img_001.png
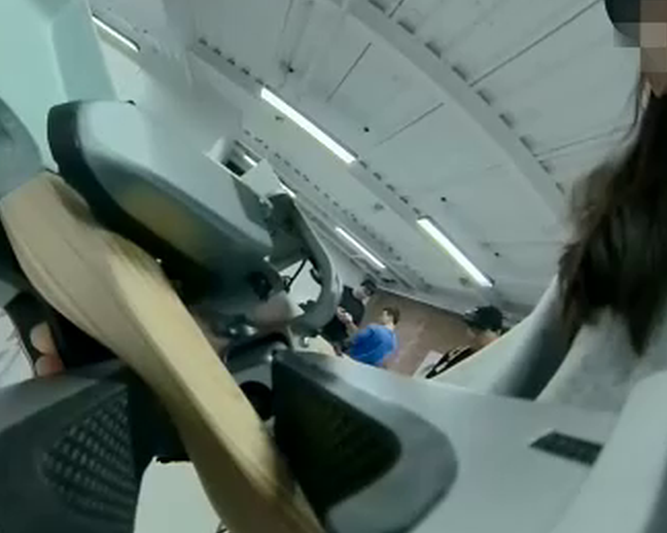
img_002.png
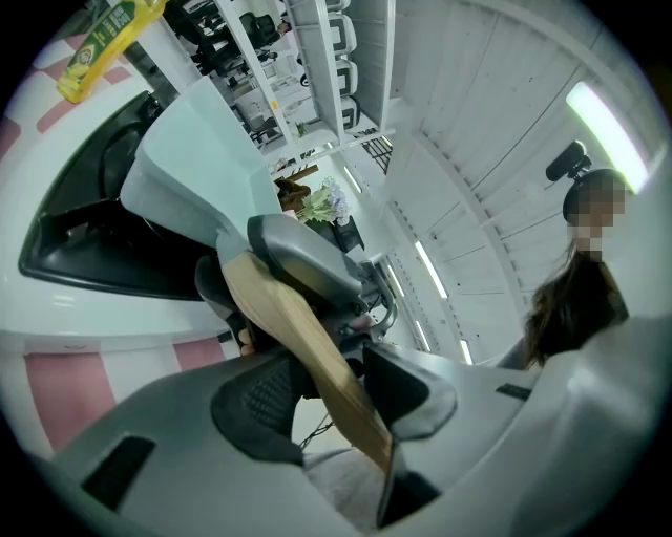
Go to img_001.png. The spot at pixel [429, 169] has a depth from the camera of 3.38 meters.
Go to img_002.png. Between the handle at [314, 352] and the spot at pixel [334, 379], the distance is 0.02 meters.
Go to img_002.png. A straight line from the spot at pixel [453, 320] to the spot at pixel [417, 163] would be 3.60 meters long.
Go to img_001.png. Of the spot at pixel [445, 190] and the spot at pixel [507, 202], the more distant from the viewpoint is the spot at pixel [445, 190].
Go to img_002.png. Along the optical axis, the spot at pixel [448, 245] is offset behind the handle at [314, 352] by 2.54 meters.
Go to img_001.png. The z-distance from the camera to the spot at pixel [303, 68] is 2.88 meters.
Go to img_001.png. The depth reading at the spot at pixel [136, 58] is 3.57 meters.
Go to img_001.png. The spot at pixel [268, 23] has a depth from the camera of 2.41 meters.
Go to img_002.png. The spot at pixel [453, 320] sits 3.30 meters from the camera.
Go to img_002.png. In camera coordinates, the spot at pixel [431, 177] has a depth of 2.21 meters.
